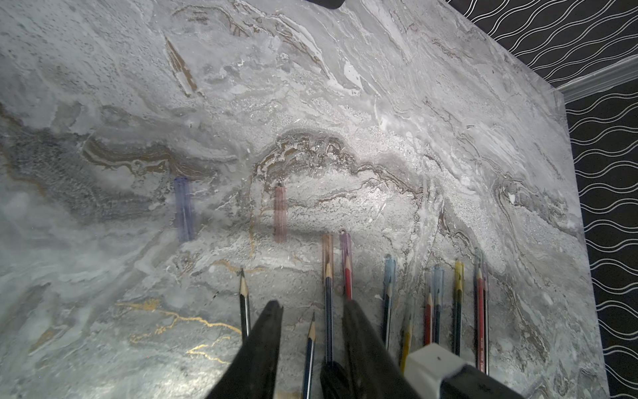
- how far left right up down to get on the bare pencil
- About 0.3 centimetres left and 11.9 centimetres down.
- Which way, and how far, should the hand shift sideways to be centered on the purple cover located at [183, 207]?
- 10.2 centimetres left to line up with the purple cover located at [183, 207].
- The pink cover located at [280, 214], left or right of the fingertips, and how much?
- Probably 3.1 centimetres left.
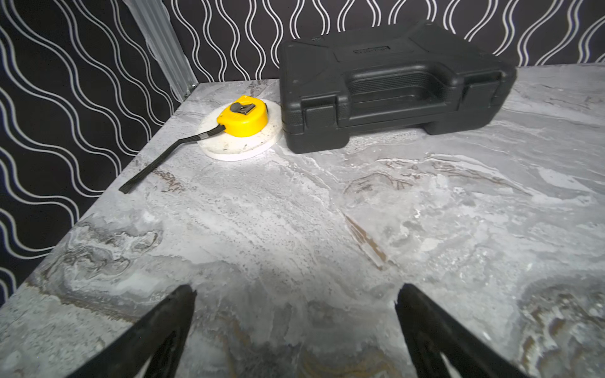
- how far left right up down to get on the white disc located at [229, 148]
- About 8.2 centimetres left and 0.4 centimetres up.
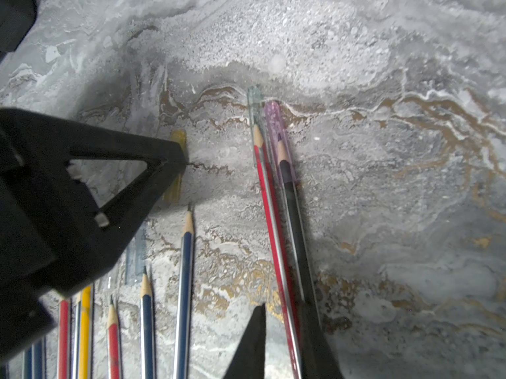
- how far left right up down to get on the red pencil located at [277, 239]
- About 0.5 centimetres left and 1.4 centimetres up.
